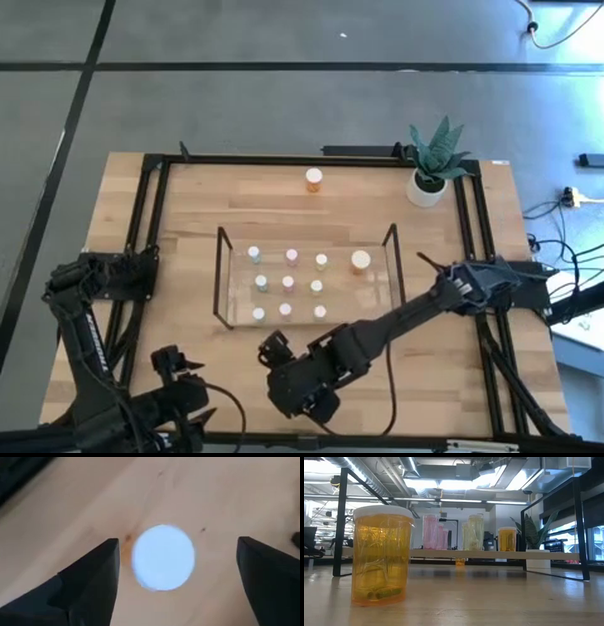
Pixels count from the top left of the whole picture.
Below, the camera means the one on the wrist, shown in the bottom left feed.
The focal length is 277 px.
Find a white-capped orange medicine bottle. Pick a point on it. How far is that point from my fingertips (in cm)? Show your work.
Where the fingertips would meet: at (181, 553), depth ≈ 10.9 cm
White-capped orange medicine bottle: at (165, 557), depth ≈ 19.2 cm
Forward = object depth - fingertip depth = 19.2 - 10.9 = 8.3 cm
Right of the fingertips ≈ -0.3 cm
Down from the fingertips ≈ 1.7 cm
Straight-line distance = √(forward² + right² + down²) = √(8.3² + (-0.3)² + 1.7²) = 8.5 cm
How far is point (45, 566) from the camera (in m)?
0.237
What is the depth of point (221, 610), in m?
0.270
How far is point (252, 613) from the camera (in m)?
0.277
